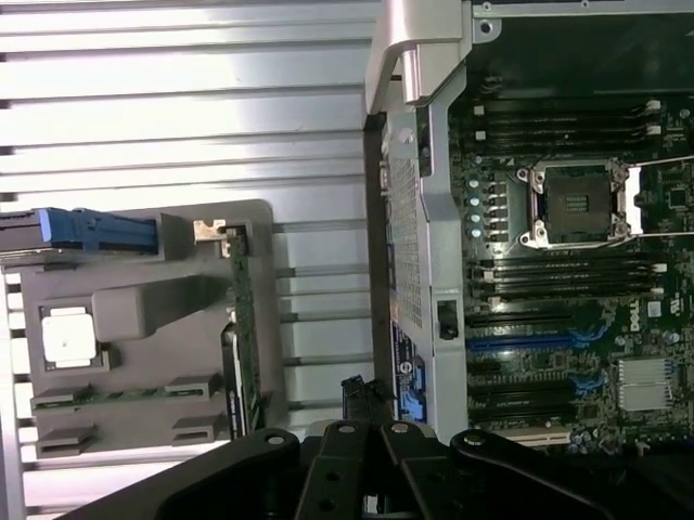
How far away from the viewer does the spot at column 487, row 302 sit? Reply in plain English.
Estimated at 363 millimeters.
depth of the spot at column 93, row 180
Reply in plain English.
The depth is 372 millimeters.
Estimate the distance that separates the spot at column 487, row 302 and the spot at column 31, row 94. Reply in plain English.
435 millimeters
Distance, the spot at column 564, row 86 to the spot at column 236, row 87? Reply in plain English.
Somewhere around 274 millimeters.
